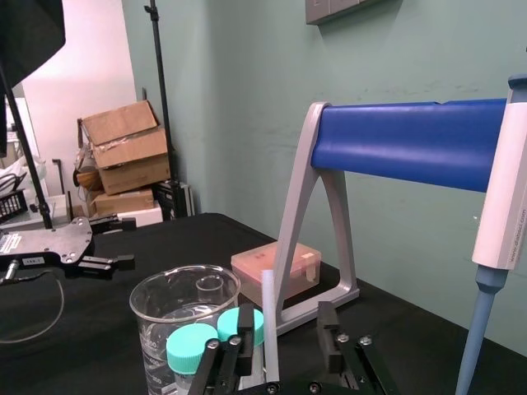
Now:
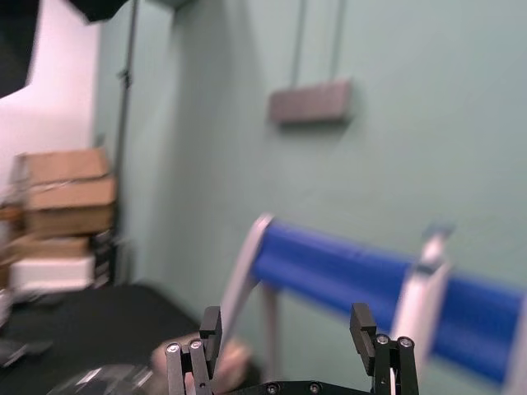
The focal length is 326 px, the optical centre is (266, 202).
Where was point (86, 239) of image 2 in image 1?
[151, 190]
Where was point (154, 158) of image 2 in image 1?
[198, 98]
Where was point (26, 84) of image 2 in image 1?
[65, 41]
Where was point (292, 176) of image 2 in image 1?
[343, 80]
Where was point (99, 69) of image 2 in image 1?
[128, 20]
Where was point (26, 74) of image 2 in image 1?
[64, 32]
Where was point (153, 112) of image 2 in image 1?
[188, 50]
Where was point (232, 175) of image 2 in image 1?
[278, 96]
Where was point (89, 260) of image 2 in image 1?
[159, 207]
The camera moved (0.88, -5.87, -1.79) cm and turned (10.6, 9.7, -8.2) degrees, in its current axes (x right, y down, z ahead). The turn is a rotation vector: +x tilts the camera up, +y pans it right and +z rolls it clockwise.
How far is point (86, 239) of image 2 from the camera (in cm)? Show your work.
Same point in image 1: (151, 190)
Lens distortion: small
With the camera's turn undone = (151, 190) rotated by (-10.6, -9.7, 8.2) degrees = (82, 230)
Shift in y = 230 - 239 = -9 px, too small to triangulate
Estimated depth: about 176.7 cm
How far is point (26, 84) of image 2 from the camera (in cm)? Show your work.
Same point in image 1: (65, 41)
Lens distortion: small
With the camera's turn undone = (65, 41) rotated by (-10.6, -9.7, 8.2) degrees = (24, 65)
Shift in y = 65 - 84 = -19 px
Pixels from centre = 65 - 202 = -137 px
Depth = (focal length * move down - pixels from centre * move ahead) / shift = (326 * (-5.87) - (-137) * (-1.79)) / (-19) = (-1913.62 - 245.23) / (-19) = -2158.85 / (-19) = 113.6 cm
